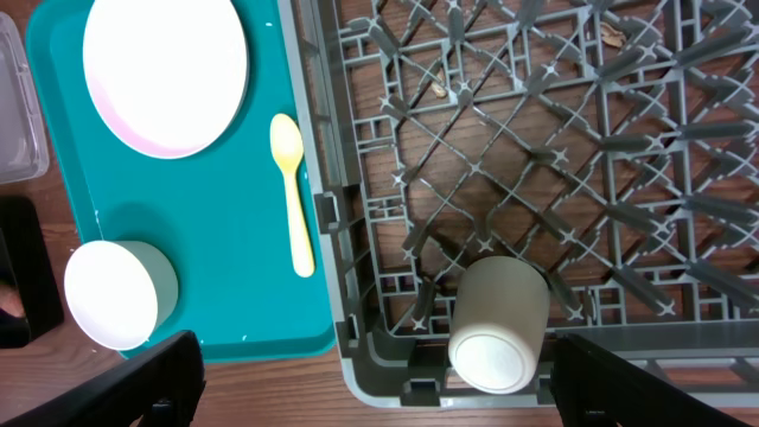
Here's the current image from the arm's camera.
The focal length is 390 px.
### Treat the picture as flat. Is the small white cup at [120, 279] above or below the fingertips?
The small white cup at [120, 279] appears above the fingertips in the picture.

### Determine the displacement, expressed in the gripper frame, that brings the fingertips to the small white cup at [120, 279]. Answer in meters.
You'd move 0.268 m to the left, 0.158 m down and 0.258 m forward.

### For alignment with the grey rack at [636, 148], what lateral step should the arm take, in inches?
7.1 in to the right, approximately.

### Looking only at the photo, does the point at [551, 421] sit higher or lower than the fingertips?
In the photo, the point at [551, 421] appears lower than the fingertips.

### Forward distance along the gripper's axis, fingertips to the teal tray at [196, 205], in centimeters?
30.4 cm from the fingertips.

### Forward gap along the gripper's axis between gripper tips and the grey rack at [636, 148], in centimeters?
Roughly 19.2 cm.

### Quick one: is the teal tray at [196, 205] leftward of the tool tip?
yes

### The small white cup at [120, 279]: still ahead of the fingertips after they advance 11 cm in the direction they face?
yes

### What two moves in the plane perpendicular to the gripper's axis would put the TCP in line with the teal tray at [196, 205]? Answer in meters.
The in-plane displacement from the gripper axis to the teal tray at [196, 205] amounts to 0.195 m to the left and 0.094 m down.

